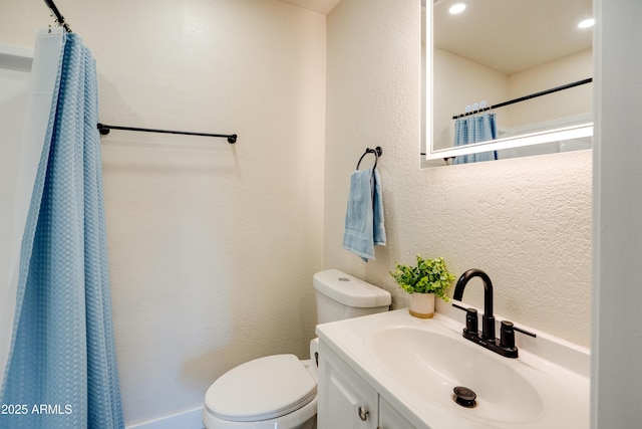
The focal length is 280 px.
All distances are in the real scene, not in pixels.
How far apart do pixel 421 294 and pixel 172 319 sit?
1.29 meters

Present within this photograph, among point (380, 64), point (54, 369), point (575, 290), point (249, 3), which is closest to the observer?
point (575, 290)

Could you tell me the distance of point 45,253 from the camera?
0.97m

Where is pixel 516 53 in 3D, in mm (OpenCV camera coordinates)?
(588, -484, 859)

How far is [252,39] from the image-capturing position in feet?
5.49

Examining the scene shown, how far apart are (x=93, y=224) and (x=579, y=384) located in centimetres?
159

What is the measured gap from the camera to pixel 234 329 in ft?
5.42

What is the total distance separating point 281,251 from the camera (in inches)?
69.3

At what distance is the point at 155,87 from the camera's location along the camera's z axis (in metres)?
1.47

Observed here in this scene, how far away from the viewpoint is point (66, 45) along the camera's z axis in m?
1.03

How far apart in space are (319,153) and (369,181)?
2.17 feet

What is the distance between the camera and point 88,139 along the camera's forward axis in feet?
3.67

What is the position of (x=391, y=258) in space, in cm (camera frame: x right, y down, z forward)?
(32, 20, 130)

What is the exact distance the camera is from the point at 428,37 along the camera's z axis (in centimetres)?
111

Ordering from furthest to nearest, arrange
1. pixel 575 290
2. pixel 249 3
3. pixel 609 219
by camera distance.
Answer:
pixel 249 3
pixel 575 290
pixel 609 219

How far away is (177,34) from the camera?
4.95 feet

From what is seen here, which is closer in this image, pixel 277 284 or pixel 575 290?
pixel 575 290

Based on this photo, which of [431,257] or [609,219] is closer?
[609,219]

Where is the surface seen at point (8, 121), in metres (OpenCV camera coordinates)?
(-1.39, -0.41, 1.26)

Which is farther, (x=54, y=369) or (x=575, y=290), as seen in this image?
(x=54, y=369)

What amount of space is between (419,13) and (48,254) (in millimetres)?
1636

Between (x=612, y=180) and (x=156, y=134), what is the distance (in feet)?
5.58

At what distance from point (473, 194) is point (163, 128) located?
1496 mm
